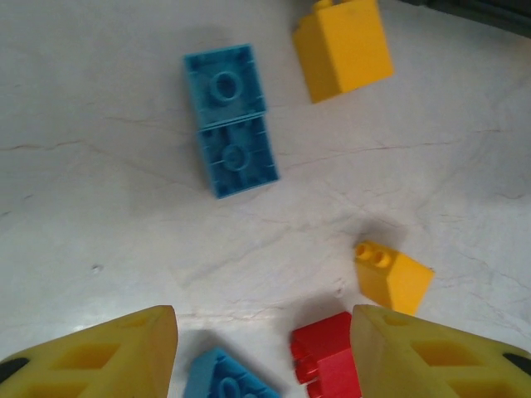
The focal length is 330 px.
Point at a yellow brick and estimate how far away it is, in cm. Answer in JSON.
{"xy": [340, 39], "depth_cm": 14.9}
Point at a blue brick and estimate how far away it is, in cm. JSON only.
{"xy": [224, 80], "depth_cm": 14.9}
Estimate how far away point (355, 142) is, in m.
0.193
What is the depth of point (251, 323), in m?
0.183
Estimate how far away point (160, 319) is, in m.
0.080
